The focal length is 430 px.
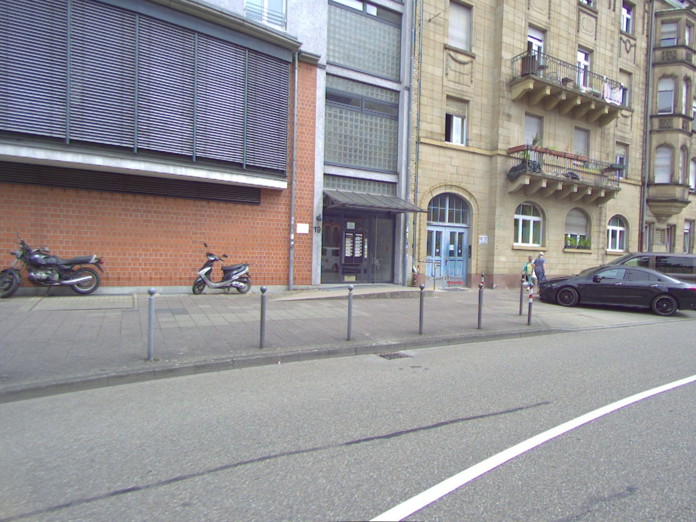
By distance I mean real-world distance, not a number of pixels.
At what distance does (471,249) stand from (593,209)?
25.4 feet

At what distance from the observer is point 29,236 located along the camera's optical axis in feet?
36.0

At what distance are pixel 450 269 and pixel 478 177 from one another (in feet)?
12.5

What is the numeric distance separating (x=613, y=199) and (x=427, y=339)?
19038 mm

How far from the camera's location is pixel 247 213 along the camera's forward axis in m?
13.2

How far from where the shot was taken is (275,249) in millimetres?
13647

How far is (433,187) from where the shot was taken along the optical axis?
1634 cm

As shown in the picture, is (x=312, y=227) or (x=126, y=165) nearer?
(x=126, y=165)

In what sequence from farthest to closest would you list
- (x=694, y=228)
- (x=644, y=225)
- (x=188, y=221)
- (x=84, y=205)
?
(x=694, y=228)
(x=644, y=225)
(x=188, y=221)
(x=84, y=205)

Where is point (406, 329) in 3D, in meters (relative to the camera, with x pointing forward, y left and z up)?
(8.40, -1.16, -1.31)

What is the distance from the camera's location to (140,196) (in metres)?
12.0

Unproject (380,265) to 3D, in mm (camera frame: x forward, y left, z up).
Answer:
(17065, -1314, -164)

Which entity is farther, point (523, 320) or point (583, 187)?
point (583, 187)

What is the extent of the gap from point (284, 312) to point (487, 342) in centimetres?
437

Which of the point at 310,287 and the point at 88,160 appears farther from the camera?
the point at 310,287

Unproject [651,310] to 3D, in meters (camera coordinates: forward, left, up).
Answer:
(12.87, -9.60, -1.51)

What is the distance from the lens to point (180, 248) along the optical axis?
12463 mm

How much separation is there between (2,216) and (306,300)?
7.35 meters

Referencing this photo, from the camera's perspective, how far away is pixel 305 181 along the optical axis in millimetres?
14018

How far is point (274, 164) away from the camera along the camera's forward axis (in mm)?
13058

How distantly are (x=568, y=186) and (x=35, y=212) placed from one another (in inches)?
737

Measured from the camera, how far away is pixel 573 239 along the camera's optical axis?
19632 mm

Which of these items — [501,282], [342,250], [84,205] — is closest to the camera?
[84,205]
